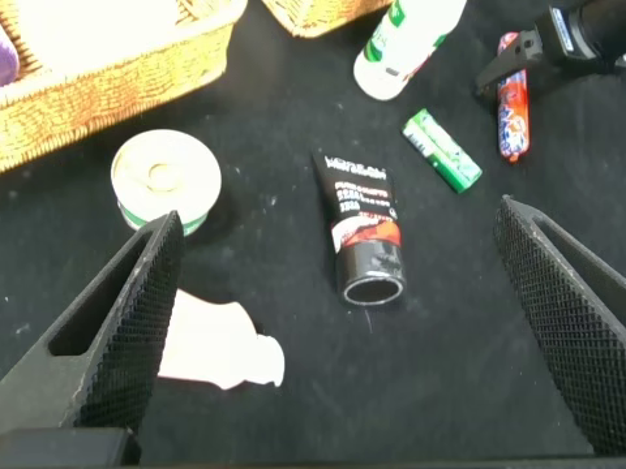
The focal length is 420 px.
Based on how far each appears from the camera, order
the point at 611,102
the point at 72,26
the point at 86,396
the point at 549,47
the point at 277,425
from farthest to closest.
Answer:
the point at 611,102
the point at 549,47
the point at 72,26
the point at 277,425
the point at 86,396

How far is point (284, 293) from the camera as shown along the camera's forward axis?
0.299m

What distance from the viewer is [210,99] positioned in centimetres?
33.5

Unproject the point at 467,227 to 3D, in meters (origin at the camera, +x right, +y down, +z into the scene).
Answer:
(0.140, -0.007, 0.383)

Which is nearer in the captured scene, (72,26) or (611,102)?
(72,26)

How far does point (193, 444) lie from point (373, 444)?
0.383ft

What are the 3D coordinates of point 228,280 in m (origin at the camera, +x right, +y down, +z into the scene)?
(-0.058, 0.032, 0.287)

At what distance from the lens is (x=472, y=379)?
0.326 meters

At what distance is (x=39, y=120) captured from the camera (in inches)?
9.68

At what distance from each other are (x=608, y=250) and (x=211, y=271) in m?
0.409

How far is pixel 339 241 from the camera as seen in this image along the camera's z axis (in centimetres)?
30.1

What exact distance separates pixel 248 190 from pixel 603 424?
266 millimetres

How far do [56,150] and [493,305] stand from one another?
35.6 centimetres

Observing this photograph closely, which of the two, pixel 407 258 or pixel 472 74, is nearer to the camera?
pixel 407 258

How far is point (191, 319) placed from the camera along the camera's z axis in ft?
0.799

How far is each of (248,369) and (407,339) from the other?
130 mm

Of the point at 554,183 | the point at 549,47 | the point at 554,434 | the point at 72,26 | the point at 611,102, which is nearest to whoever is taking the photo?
the point at 72,26

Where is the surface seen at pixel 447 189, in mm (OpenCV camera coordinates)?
(125, -42, 392)

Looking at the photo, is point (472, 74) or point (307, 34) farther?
point (472, 74)

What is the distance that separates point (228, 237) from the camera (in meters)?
0.299

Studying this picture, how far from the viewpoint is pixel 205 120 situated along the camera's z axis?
1.071ft

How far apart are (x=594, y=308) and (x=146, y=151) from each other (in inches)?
9.72

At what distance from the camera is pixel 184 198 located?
260mm
